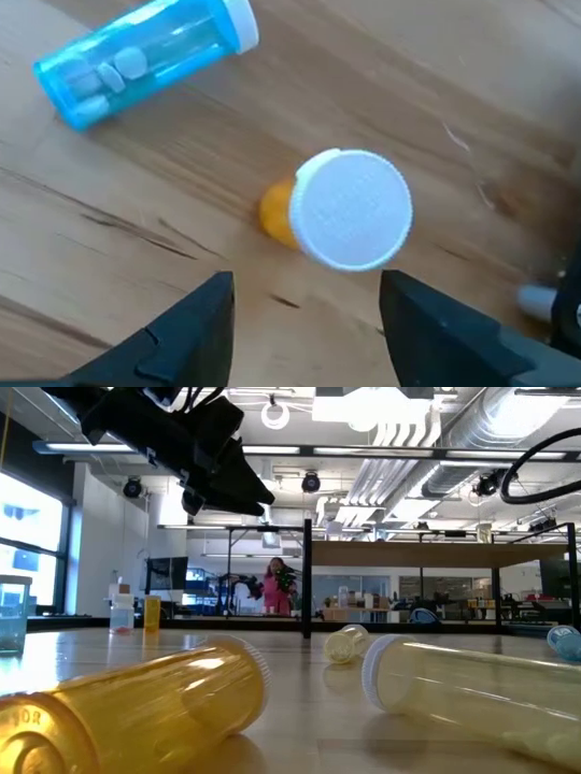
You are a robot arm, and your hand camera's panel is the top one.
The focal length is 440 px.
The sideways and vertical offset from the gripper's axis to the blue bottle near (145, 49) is 5 centimetres left and 6 centimetres up.
